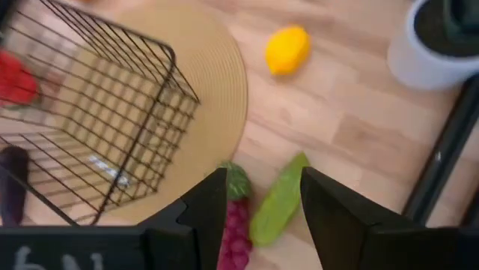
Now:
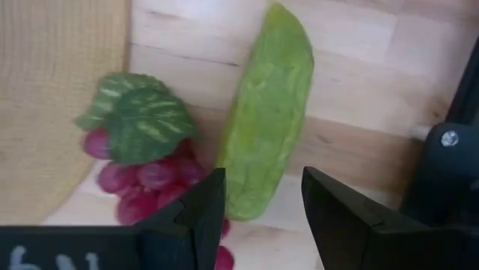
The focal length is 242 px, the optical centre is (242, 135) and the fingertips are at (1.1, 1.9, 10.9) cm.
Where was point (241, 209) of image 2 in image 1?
[261, 238]
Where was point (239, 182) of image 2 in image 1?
[263, 223]
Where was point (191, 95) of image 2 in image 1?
[255, 179]
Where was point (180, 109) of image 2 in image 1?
[247, 184]
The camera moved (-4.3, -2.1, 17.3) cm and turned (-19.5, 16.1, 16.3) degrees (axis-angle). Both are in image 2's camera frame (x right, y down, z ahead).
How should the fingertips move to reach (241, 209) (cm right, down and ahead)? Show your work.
Same point in image 1: (261, 238)
Lens distortion: small
Without the rotation = (261, 238) rotated by (19.5, -16.1, -16.3) degrees = (209, 152)
Parallax in y = 152 − 209 = -57 px
Pixels from centre = 152 − 135 = 17 px
Depth = (focal length × move down − pixels from centre × move ahead) ÷ parallax = (242 × (-2.1) − 17 × 17.3) ÷ (-57) = (-508.2 − 294.1) ÷ (-57) = -802.3 ÷ (-57) = 14.1 cm
Right of the camera = (x − centre x) × depth ÷ focal length = (241 − 242) × 14.1 ÷ 242 = -0.1 cm
Down from the camera = (y − centre y) × depth ÷ focal length = (209 − 135) × 14.1 ÷ 242 = 4.3 cm
From the fingertips = (right, down, depth) − fingertips = (-0.1, 4.3, 14.1) − (1.1, 1.9, 10.9) = (-1.2, 2.4, 3.2) cm
If I closed now, would that point be between the fingertips? no
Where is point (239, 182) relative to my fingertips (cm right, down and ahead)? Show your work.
Same point in image 1: (263, 223)
Lens distortion: small
Without the rotation = (263, 223) rotated by (19.5, -16.1, -16.3) degrees = (207, 138)
Parallax in y = 138 − 182 = -44 px
Pixels from centre = 138 − 135 = 3 px
Depth = (focal length × move down − pixels from centre × move ahead) ÷ parallax = (242 × (-2.1) − 3 × 17.3) ÷ (-44) = (-508.2 − 51.9) ÷ (-44) = -560.1 ÷ (-44) = 12.7 cm
Right of the camera = (x − centre x) × depth ÷ focal length = (239 − 242) × 12.7 ÷ 242 = -0.2 cm
Down from the camera = (y − centre y) × depth ÷ focal length = (182 − 135) × 12.7 ÷ 242 = 2.5 cm
From the fingertips = (right, down, depth) − fingertips = (-0.2, 2.5, 12.7) − (1.1, 1.9, 10.9) = (-1.3, 0.6, 1.8) cm
If I closed now, would that point be between the fingertips? maybe
